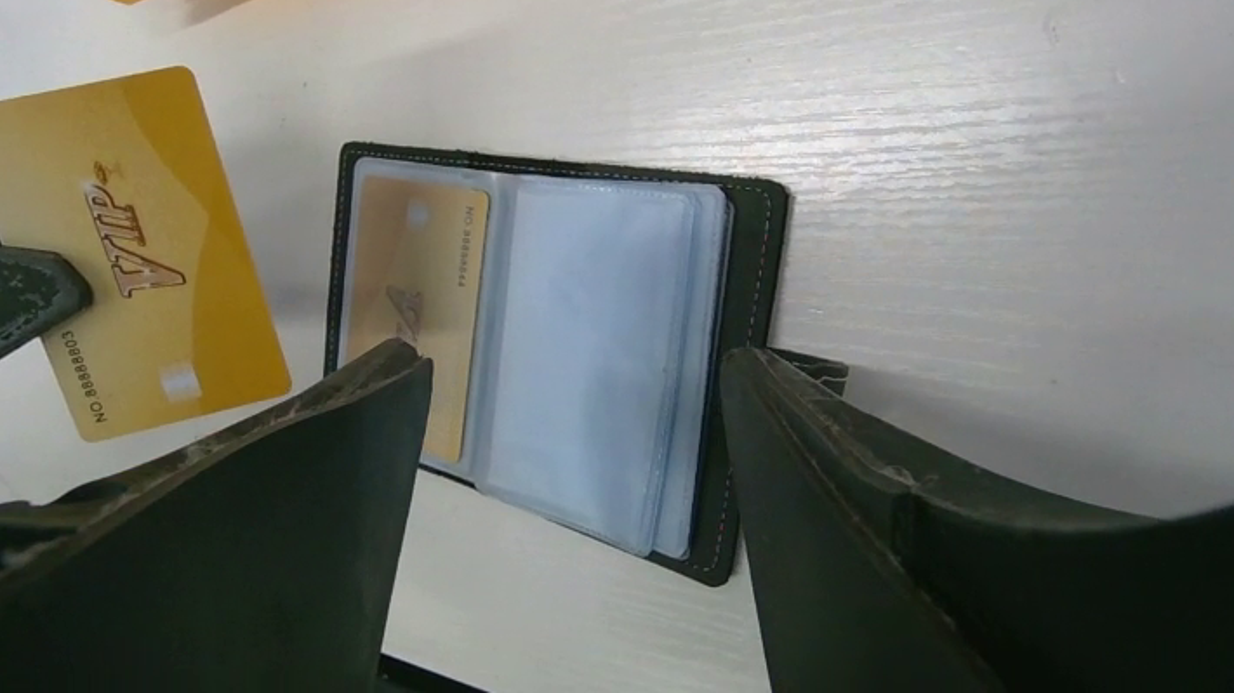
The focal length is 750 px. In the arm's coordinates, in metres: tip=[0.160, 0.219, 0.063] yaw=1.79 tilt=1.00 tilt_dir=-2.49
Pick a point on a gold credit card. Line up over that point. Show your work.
Gold credit card: pixel (96, 164)
Spot straight below the gripper: (685, 344)
Offset right in the picture ≈ -0.111 m
Offset up in the picture ≈ 0.043 m
Picture right, in the arm's axes = (cos(yaw), sin(yaw)) = (cos(1.79), sin(1.79)) = (-0.217, 0.976)
Picture up, in the arm's axes = (-sin(yaw), cos(yaw)) = (-0.976, -0.217)
Move = offset right * picture right + offset up * picture up = -0.111 * (-0.217, 0.976) + 0.043 * (-0.976, -0.217) = (-0.018, -0.118) m
New position = tip + move = (0.160, 0.219) + (-0.018, -0.118) = (0.142, 0.101) m
Distance to move = sqrt((-0.018)^2 + (-0.118)^2) = 0.119 m
Lined up before the move (within 0.02 m)? 0.119 >= 0.02, so no
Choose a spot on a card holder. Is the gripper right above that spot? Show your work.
Card holder: pixel (624, 257)
Spot straight below the gripper: (685, 344)
Offset right in the picture ≈ -0.017 m
Offset up in the picture ≈ 0.022 m
Picture right, in the arm's axes = (cos(yaw), sin(yaw)) = (cos(1.79), sin(1.79)) = (-0.217, 0.976)
Picture up, in the arm's axes = (-sin(yaw), cos(yaw)) = (-0.976, -0.217)
Move = offset right * picture right + offset up * picture up = -0.017 * (-0.217, 0.976) + 0.022 * (-0.976, -0.217) = (-0.018, -0.021) m
New position = tip + move = (0.160, 0.219) + (-0.018, -0.021) = (0.142, 0.198) m
Distance to move = sqrt((-0.018)^2 + (-0.021)^2) = 0.028 m
Lined up (within 0.02 m)? 0.028 >= 0.02, so no
